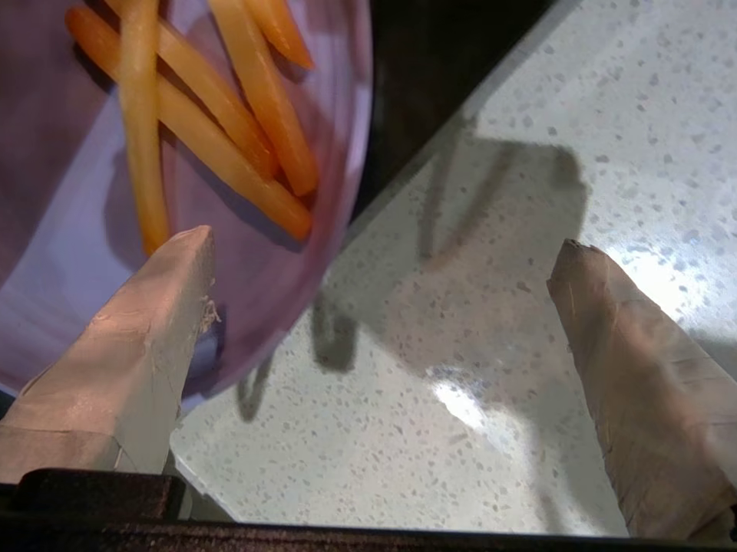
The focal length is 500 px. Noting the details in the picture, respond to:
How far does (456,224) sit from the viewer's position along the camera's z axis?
0.189 m

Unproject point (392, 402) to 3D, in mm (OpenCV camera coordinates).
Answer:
(10, 55, 215)

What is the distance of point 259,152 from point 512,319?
11.3cm

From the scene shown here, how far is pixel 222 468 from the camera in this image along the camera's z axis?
0.249m

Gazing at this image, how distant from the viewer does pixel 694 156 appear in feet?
0.543

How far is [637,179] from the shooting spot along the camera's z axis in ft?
0.562

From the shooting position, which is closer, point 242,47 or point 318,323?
point 242,47

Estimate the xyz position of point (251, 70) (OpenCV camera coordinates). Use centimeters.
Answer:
(-3.6, -6.2, 14.6)

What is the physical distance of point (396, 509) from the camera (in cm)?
22.7

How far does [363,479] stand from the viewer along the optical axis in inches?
8.93

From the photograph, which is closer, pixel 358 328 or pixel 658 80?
pixel 658 80

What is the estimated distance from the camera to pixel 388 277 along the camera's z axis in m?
0.201

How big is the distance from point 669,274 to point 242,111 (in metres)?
0.154

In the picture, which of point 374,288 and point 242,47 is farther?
point 374,288

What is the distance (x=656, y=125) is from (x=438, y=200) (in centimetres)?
7.4

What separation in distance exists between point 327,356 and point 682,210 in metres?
0.144

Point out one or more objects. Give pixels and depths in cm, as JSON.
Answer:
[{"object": "speckled worktop", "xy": [649, 139], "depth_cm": 16.7}]

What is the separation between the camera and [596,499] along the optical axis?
0.665 feet
